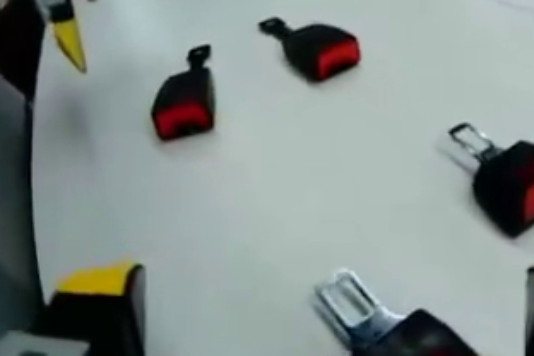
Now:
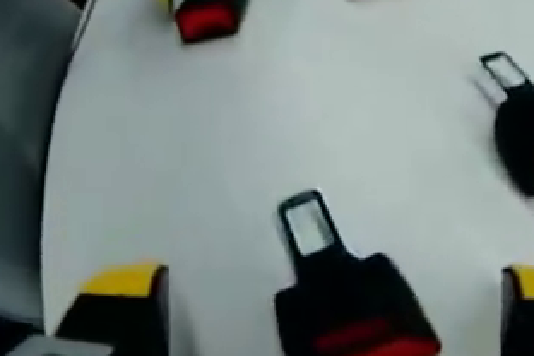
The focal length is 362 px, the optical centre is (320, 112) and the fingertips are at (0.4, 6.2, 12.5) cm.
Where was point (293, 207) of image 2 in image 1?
[328, 288]
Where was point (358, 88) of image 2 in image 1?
[345, 172]
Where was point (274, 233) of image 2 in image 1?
[313, 313]
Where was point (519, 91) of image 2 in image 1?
[488, 155]
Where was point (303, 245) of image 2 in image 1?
[347, 318]
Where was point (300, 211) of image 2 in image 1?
[335, 290]
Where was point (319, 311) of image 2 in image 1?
out of view
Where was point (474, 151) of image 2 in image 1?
[460, 211]
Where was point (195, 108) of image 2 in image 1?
[195, 210]
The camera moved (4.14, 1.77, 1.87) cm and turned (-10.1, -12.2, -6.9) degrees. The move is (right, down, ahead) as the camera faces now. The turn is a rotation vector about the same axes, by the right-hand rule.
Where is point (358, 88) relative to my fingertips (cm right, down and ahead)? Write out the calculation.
Match in image 1: (345, 172)
Lens distortion: small
Corrected for the turn = (345, 172) rotated by (10.1, 12.2, 6.9) degrees = (420, 116)
Parallax in x = 420 - 358 = 62 px
Pixels from centre = 420 - 320 = 100 px
Depth = (focal length · move right - pixels from centre · move ahead) / parallax = (362 · 4.14 - 100 · 1.87) / 62 = (1498.68 - 187) / 62 = 1311.68 / 62 = 21.2 cm
Right of the camera = (x - centre x) · depth / focal length = (358 - 320) · 21.2 / 362 = 2.2 cm
Down from the camera = (y - centre y) · depth / focal length = (88 - 112) · 21.2 / 362 = -1.4 cm
From the fingertips = (right, down, depth) - fingertips = (2.2, -1.4, 21.2) - (0.4, 6.2, 12.5) = (1.8, -7.6, 8.7) cm
Is that point where the fingertips would close? no
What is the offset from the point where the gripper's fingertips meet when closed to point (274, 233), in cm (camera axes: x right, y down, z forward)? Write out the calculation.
Match in image 1: (313, 313)
Lens distortion: significant, but it mostly cancels in the depth
Corrected for the turn = (313, 313) rotated by (10.1, 12.2, 6.9) degrees = (369, 240)
Parallax in x = 369 - 274 = 95 px
Pixels from centre = 369 - 320 = 49 px
Depth = (focal length · move right - pixels from centre · move ahead) / parallax = (362 · 4.14 - 49 · 1.87) / 95 = (1498.68 - 91.63) / 95 = 1407.05 / 95 = 14.8 cm
Right of the camera ≈ -2.0 cm
Down from the camera ≈ 5.2 cm
From the fingertips = (right, down, depth) - fingertips = (-2.0, 5.2, 14.8) - (0.4, 6.2, 12.5) = (-2.4, -1.0, 2.3) cm
Is that point where the fingertips would close? no
